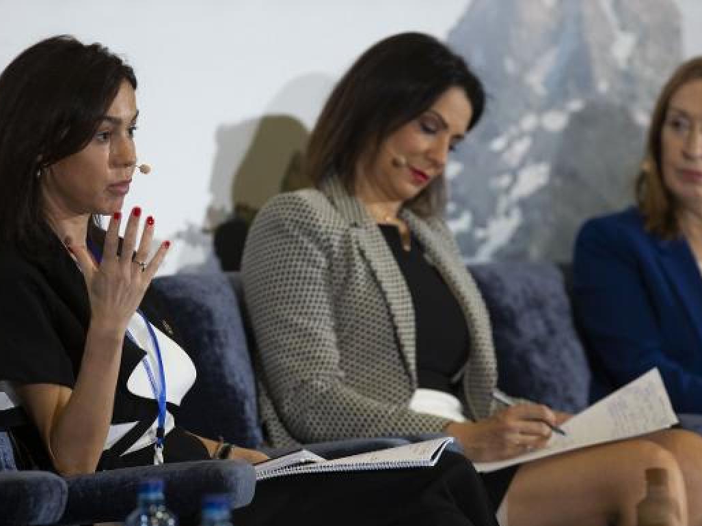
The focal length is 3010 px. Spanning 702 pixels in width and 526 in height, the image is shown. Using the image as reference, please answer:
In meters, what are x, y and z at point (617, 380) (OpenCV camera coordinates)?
(0.76, 0.34, 8.59)

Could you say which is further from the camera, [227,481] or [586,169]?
[586,169]

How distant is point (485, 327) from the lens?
25.0ft

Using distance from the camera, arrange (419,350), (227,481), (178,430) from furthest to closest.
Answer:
(419,350), (178,430), (227,481)

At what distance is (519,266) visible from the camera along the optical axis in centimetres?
872

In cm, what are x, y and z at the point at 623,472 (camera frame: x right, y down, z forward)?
(58, 45, 646)

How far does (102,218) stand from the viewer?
19.4 ft

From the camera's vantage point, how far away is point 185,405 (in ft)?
22.2

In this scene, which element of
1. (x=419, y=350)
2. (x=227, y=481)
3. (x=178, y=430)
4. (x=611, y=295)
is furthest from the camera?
(x=611, y=295)

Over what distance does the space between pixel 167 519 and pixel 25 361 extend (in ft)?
2.58

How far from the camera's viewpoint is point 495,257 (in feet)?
31.4

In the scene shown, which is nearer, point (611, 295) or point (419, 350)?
point (419, 350)

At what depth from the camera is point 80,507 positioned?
465 centimetres

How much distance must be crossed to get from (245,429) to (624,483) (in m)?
0.90

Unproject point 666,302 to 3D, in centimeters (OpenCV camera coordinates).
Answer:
(90, 11, 853)

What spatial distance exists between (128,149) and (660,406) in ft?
5.78

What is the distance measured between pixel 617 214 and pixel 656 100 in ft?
3.56

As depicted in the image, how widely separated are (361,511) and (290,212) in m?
1.96

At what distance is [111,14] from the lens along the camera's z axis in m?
7.54

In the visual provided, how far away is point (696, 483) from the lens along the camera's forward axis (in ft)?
21.9

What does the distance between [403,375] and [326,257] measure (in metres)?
0.33

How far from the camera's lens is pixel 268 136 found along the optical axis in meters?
8.31
